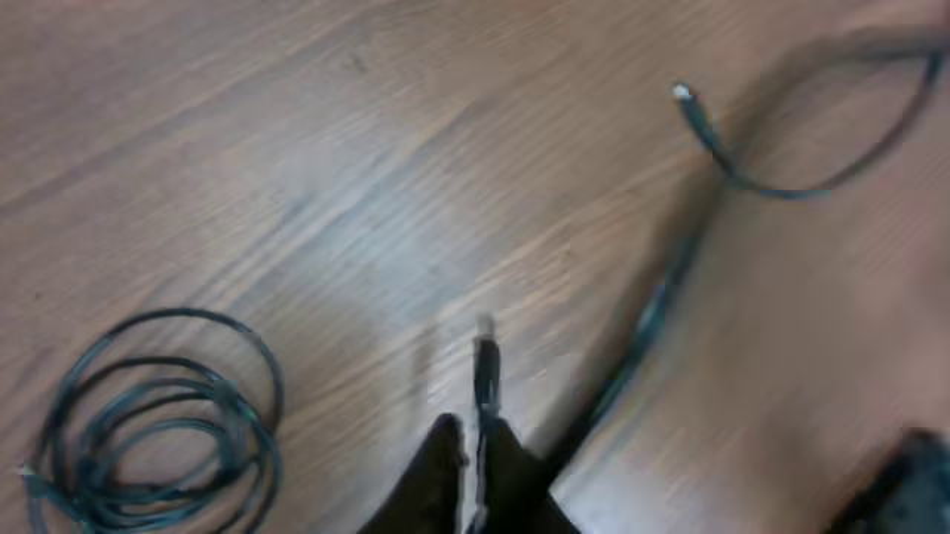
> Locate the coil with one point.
(149, 423)
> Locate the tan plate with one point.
tan plate not found
